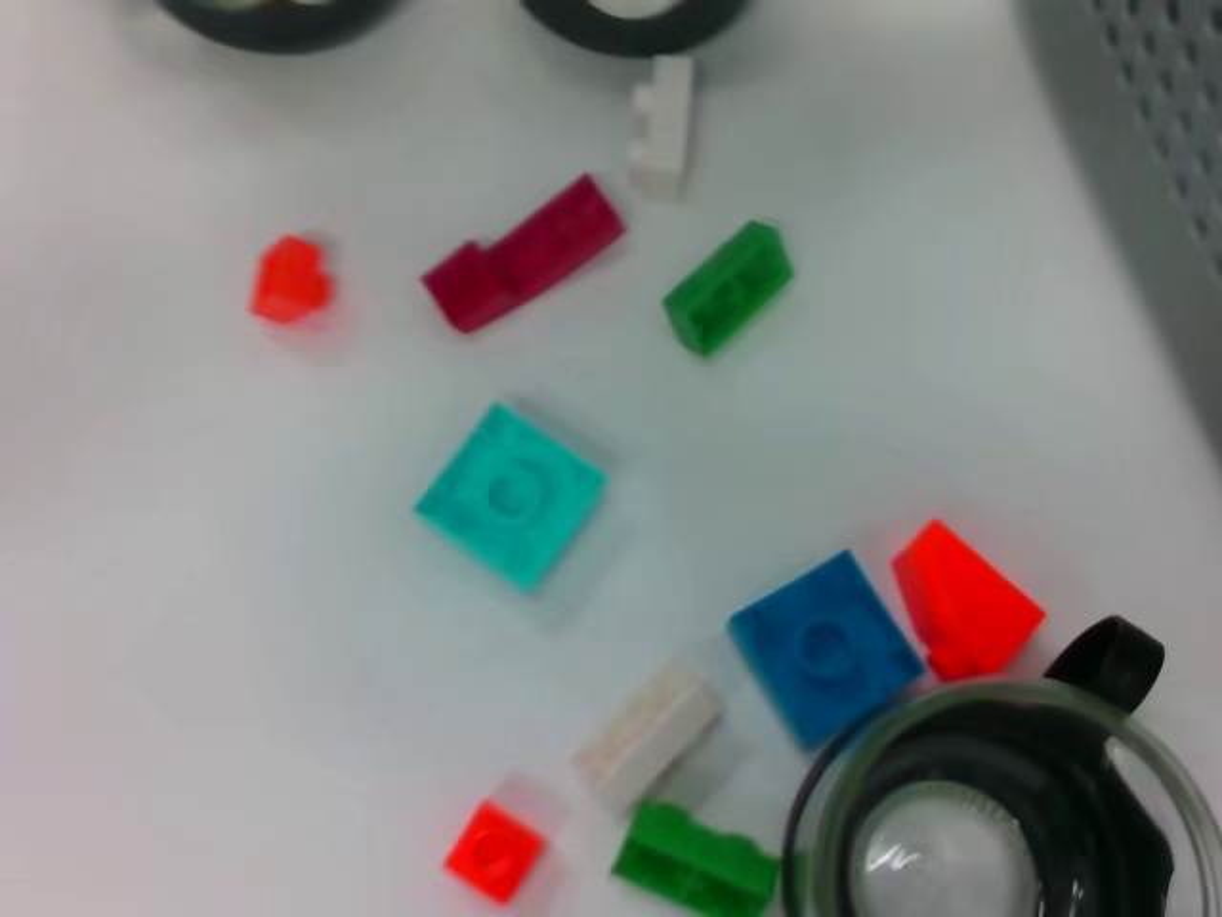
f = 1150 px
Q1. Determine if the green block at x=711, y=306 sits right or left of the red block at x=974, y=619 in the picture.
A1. left

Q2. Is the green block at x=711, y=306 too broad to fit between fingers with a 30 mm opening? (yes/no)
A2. no

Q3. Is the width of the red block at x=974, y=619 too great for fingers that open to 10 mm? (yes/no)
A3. yes

